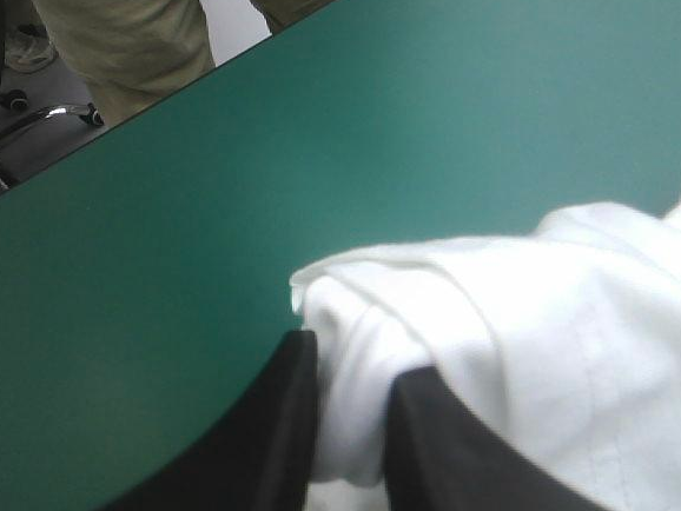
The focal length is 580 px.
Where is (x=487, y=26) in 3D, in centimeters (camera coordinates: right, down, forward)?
(8.2, -12.8, 31.9)

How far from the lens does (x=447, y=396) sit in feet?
0.30

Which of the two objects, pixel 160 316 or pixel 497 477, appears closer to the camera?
pixel 497 477

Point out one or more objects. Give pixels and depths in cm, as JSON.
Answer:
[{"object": "T-shirt", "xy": [468, 317], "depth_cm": 10.7}]

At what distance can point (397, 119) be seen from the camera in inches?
12.25

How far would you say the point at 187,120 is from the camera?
352mm

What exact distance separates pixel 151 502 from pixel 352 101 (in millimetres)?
284

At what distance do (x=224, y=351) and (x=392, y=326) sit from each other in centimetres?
19.3

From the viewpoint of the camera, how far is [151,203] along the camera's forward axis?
13.16 inches

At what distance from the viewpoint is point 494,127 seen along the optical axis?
0.944 feet

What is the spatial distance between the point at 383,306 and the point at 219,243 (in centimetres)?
21.4

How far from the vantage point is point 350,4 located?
35.4 cm

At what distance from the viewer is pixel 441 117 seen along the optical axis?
11.86 inches

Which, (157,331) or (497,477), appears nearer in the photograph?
(497,477)

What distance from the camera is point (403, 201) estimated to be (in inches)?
11.38

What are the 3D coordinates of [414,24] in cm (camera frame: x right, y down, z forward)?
(4.4, -13.8, 33.9)

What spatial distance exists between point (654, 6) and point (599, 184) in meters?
0.11
